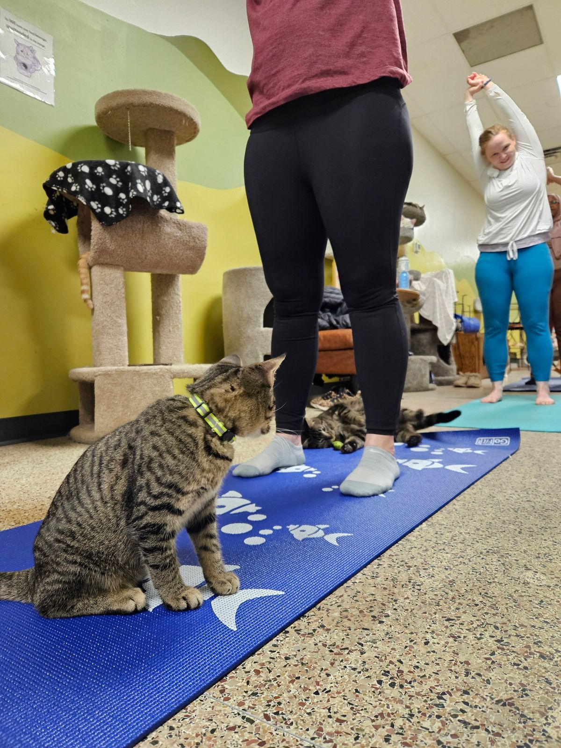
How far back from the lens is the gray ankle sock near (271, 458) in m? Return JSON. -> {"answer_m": 1.58}
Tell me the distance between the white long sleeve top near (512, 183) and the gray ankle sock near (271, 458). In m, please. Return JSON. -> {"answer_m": 2.00}
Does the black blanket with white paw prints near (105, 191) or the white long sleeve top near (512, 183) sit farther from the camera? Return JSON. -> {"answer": "white long sleeve top"}
